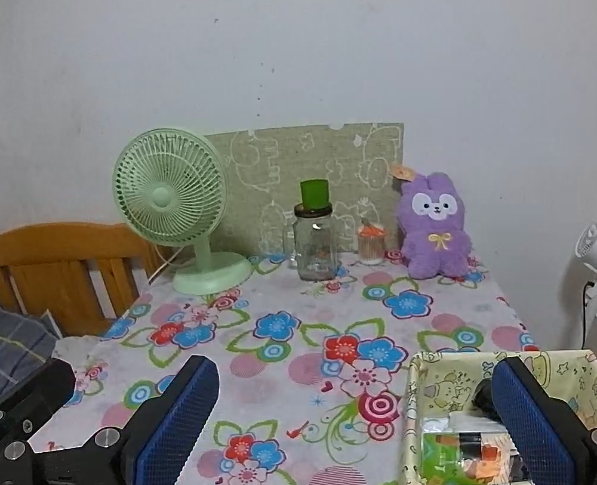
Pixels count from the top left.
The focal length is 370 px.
[request] How far away from the viewer does the surface at (460, 265) sit? Use inches.
[reply] 25.7 in
[request] How far away from the viewer does the surface at (259, 308) sit? Use inches.
[reply] 25.2 in
[request] How far away from the viewer does the surface at (535, 156) sit? Use inches.
[reply] 27.1 in
[request] How far away from the viewer does the surface at (358, 275) sit? Use inches.
[reply] 28.0 in
[request] How far away from the viewer does the surface at (490, 330) sit? Use inches.
[reply] 19.3 in
